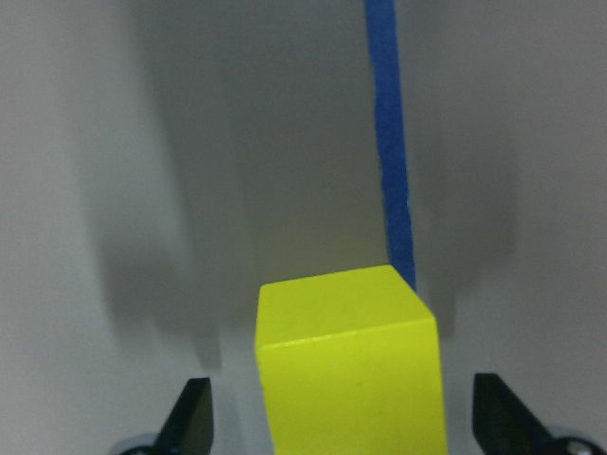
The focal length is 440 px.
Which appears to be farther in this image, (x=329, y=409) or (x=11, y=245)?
(x=11, y=245)

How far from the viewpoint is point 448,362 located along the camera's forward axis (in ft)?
0.583

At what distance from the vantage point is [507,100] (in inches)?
6.17

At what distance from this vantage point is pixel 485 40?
0.152m

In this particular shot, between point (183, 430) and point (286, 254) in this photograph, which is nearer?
point (183, 430)

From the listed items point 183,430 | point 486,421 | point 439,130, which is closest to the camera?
point 183,430

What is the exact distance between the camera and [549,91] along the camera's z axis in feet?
0.515

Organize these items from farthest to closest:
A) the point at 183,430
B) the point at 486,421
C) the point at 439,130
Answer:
the point at 439,130
the point at 486,421
the point at 183,430

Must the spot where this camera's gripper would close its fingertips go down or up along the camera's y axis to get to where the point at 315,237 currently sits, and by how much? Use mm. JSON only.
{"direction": "up", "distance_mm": 54}

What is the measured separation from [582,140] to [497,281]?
0.198 feet

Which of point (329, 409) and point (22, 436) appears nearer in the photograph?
point (329, 409)

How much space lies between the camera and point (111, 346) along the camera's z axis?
167mm

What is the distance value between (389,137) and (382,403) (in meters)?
0.088

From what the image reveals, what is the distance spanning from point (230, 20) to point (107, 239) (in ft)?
0.286

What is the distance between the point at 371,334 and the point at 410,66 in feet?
0.304

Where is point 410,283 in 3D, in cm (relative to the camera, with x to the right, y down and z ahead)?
(4.0, 2.1, 16.9)

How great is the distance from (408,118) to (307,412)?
4.05 inches

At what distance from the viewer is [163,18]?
14.3 cm

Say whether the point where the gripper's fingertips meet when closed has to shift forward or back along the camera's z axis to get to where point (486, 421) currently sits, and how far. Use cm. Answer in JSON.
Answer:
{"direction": "back", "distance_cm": 2.4}

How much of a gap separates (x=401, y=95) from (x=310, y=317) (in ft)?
0.272

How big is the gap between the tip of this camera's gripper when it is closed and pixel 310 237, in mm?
56

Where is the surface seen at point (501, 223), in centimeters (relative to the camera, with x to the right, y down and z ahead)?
(7.4, -0.2, 16.6)

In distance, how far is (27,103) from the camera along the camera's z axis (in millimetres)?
146

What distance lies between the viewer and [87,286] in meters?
0.161

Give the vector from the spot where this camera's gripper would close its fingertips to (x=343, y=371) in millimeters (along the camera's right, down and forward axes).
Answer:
(-2, -19, -40)

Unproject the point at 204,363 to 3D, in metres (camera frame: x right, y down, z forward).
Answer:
(-0.039, 0.052, 0.171)

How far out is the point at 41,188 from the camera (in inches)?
6.00
